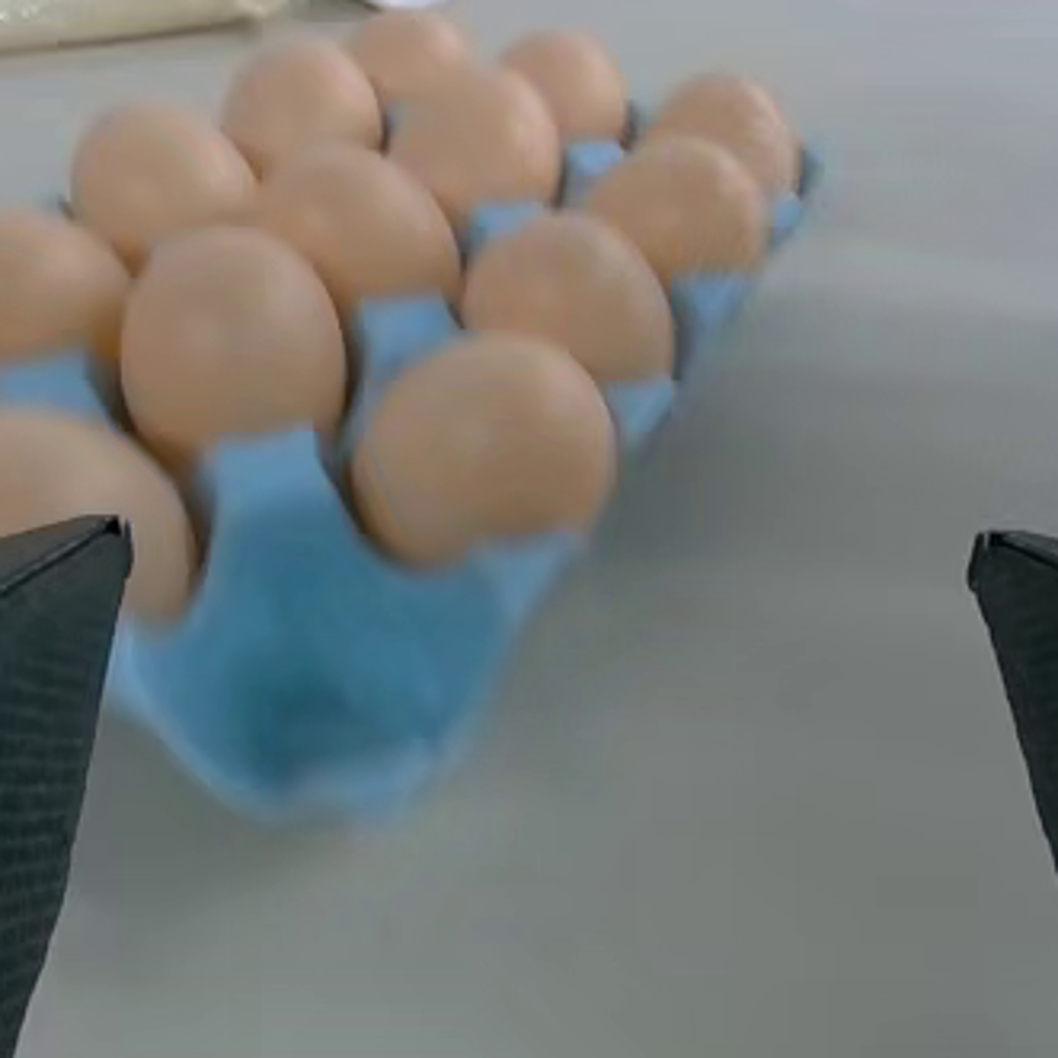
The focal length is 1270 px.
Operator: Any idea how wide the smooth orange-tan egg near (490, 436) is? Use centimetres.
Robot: 4.4 centimeters, roughly.
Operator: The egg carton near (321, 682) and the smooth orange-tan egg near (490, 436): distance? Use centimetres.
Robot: Approximately 4.6 centimeters.
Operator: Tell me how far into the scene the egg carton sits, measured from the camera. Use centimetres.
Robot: 18.7 centimeters, roughly.
